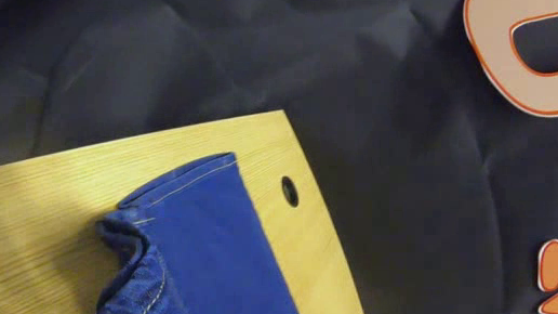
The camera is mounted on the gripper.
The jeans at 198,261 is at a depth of 12.1 in.
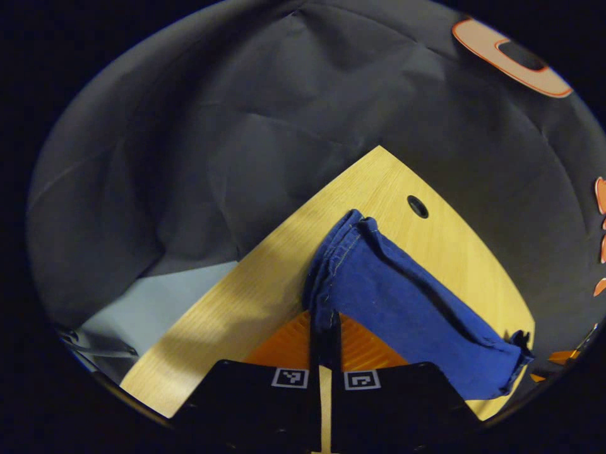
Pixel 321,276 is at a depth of 7.0 in.
